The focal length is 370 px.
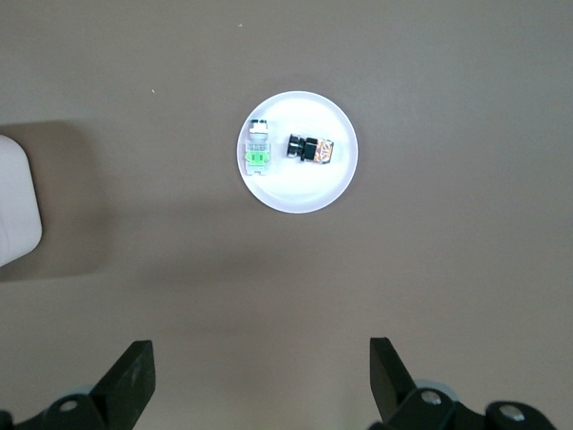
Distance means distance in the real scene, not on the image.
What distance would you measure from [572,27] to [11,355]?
1.065 metres

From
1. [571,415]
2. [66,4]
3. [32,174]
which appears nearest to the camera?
[66,4]

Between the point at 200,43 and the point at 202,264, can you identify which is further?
the point at 202,264

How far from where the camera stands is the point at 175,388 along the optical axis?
0.658m

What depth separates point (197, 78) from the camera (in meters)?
0.564

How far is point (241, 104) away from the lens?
22.44 inches

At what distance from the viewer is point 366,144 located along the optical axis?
57.6cm

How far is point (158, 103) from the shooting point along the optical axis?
0.572m

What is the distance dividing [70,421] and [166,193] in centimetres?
52.6

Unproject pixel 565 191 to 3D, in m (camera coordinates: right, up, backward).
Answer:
(0.445, 0.038, -0.579)

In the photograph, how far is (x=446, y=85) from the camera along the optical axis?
0.557 metres

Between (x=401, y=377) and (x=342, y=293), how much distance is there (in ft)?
1.678

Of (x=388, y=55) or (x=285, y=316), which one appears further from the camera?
(x=285, y=316)

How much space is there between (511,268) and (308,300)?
34.0 cm

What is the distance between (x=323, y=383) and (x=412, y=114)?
0.478 metres

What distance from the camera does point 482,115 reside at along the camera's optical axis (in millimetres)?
563

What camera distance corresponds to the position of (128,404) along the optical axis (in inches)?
4.94

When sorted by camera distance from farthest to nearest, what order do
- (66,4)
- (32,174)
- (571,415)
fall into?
1. (571,415)
2. (32,174)
3. (66,4)

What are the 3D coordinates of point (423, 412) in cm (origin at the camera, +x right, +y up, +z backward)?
(3.7, -5.3, -9.8)

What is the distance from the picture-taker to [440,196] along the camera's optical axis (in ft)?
1.924

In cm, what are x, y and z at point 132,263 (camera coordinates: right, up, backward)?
(-26.0, -8.2, -61.8)

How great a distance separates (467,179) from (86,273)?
0.649m

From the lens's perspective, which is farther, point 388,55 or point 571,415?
point 571,415
